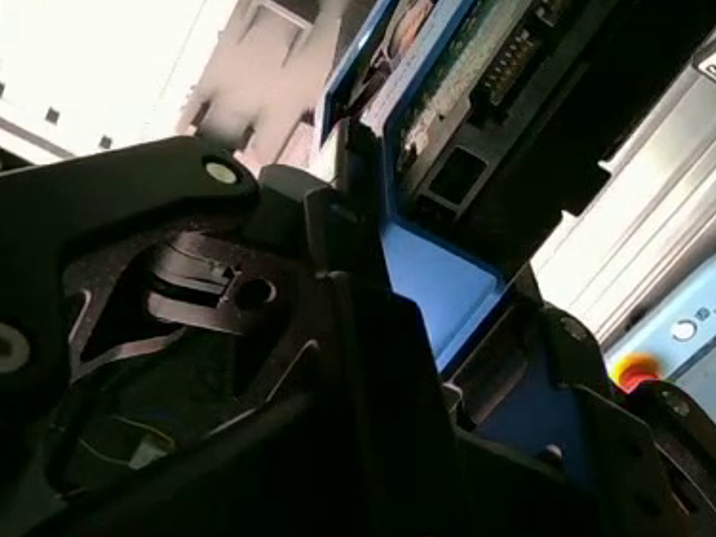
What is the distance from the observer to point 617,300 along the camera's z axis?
0.586 metres

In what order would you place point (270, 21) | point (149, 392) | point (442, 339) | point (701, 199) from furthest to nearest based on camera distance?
point (149, 392) → point (701, 199) → point (270, 21) → point (442, 339)

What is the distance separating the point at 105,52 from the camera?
1.626 feet

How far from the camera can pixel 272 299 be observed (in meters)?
0.113

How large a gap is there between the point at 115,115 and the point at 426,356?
475mm

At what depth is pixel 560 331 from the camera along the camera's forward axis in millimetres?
129

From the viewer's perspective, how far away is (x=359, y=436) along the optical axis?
0.253 feet

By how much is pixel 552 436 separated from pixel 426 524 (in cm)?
4.2

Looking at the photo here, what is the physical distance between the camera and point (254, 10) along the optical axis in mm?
440

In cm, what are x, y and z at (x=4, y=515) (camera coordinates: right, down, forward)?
(-3.1, 2.2, 6.6)

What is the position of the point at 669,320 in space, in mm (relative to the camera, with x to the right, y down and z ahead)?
(227, 37, 551)

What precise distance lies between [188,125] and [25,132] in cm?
12.1

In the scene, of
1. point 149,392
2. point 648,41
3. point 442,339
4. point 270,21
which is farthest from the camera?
point 149,392

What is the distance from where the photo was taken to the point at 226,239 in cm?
10.6

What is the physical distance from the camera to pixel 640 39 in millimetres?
121

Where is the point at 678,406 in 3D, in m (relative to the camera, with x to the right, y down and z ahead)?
(0.052, 0.022, 0.124)

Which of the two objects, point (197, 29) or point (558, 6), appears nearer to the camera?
point (558, 6)

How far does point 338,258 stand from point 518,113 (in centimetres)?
4.5

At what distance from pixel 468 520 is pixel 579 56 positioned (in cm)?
8.1

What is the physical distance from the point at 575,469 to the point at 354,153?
7.4cm

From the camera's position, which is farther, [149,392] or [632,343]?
[149,392]

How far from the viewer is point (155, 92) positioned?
0.509 m

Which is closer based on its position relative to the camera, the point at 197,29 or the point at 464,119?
the point at 464,119
